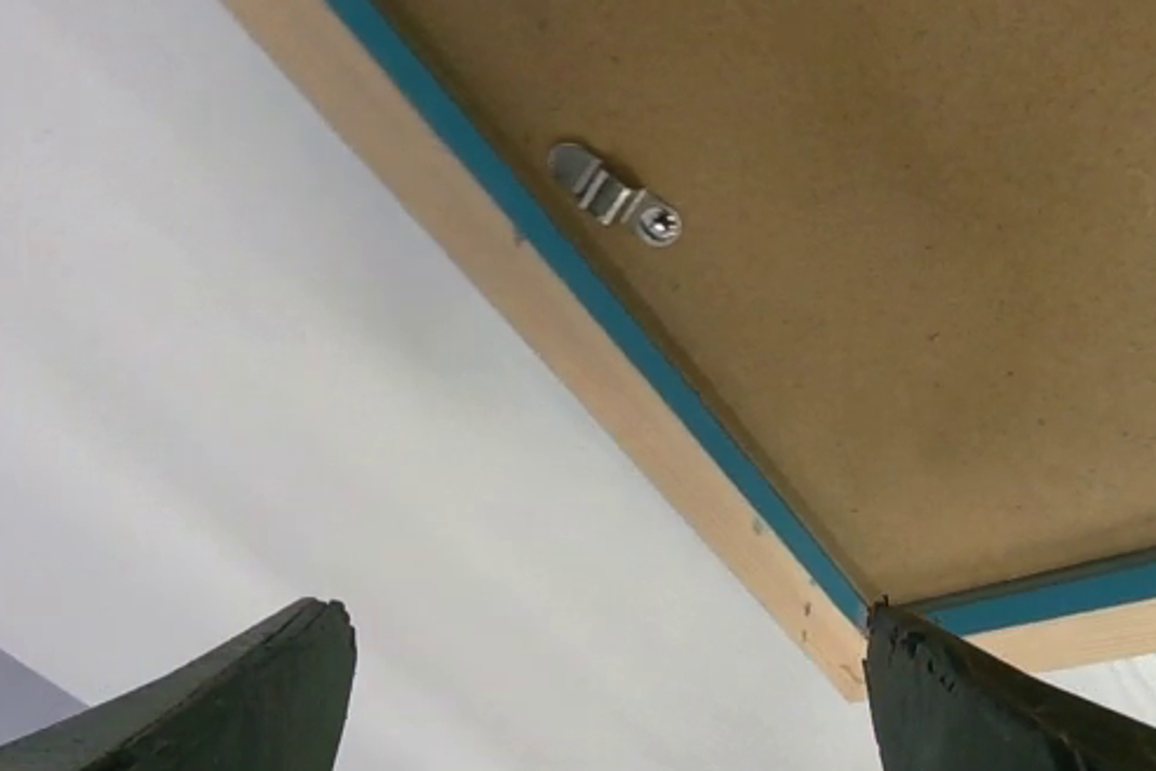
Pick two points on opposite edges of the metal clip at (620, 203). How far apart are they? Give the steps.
Physical span ≈ 2.3 cm
Edges: (549, 156), (676, 241)
Span in pixels = √((676 - 549)² + (241 - 156)²) = 153 px
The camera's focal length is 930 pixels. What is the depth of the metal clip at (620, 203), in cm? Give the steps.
Distance = focal length · physical span / span in pixels = 930 · 2.3 / 153 = 14.0 cm
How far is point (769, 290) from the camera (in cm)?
14.7
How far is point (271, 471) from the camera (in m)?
0.237
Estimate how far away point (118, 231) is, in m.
0.191
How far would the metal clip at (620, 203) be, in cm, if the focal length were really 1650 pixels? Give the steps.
Distance = focal length · physical span / span in pixels = 1650 · 2.3 / 153 = 24.8 cm
